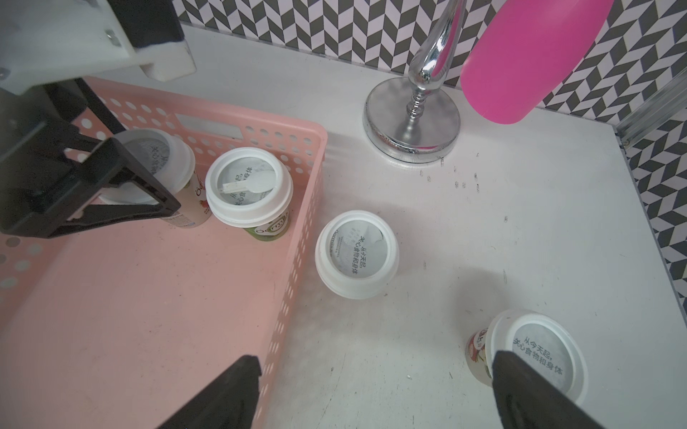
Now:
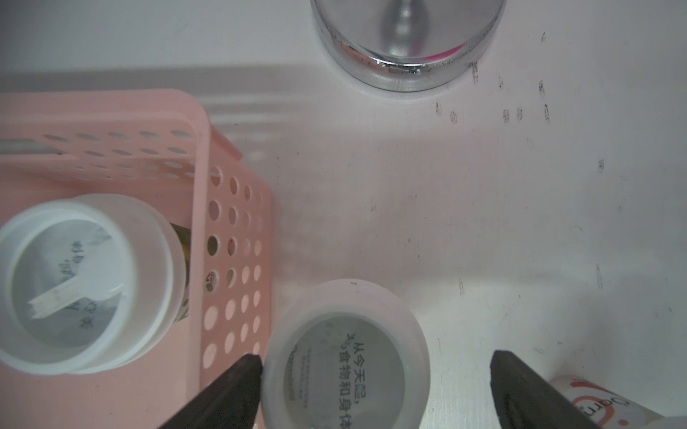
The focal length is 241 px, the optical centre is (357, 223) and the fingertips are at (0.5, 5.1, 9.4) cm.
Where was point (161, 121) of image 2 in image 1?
[304, 131]
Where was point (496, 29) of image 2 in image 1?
[454, 145]
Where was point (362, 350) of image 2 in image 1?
[365, 251]
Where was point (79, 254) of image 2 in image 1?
[248, 173]
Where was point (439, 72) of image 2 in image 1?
[424, 155]
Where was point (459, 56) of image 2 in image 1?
[434, 151]
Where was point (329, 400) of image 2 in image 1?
[347, 261]
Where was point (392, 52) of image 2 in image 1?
[401, 142]
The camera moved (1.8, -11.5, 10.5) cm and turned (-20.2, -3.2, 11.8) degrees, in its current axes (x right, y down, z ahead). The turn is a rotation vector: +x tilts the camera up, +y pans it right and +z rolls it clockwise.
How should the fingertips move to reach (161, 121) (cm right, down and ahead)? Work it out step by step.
Same point in image 1: (304, 131)
Lens distortion: small
With the camera's turn undone = (304, 131) rotated by (20.2, 3.2, -11.8) degrees = (277, 32)
Parallax in x = 277 - 161 = 116 px
Pixels from centre = 277 - 357 = -80 px
Depth = (focal length * move right - pixels from centre * move ahead) / parallax = (241 * 1.8 - (-80) * 10.5) / 116 = (433.8 - (-840)) / 116 = 1273.8 / 116 = 11.0 cm
Right of the camera ~ -9.1 cm
Down from the camera ~ -4.3 cm
From the fingertips = (right, down, depth) - fingertips = (-9.1, -4.3, 11.0) - (0.5, 5.1, 9.4) = (-9.6, -9.4, 1.6) cm
Would closing now pinch that exact spot? no
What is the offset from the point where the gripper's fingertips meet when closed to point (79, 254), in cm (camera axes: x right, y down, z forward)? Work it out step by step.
Same point in image 1: (248, 173)
Lens distortion: small
With the camera's turn undone = (248, 173) rotated by (20.2, 3.2, -11.8) degrees = (233, 103)
Parallax in x = 233 - 79 = 154 px
Pixels from centre = 233 - 357 = -124 px
Depth = (focal length * move right - pixels from centre * move ahead) / parallax = (241 * 1.8 - (-124) * 10.5) / 154 = (433.8 - (-1302)) / 154 = 1735.8 / 154 = 11.3 cm
Right of the camera ~ -13.1 cm
Down from the camera ~ 1.3 cm
From the fingertips = (right, down, depth) - fingertips = (-13.1, 1.3, 11.3) - (0.5, 5.1, 9.4) = (-13.6, -3.8, 1.9) cm
Would closing now pinch that exact spot? no
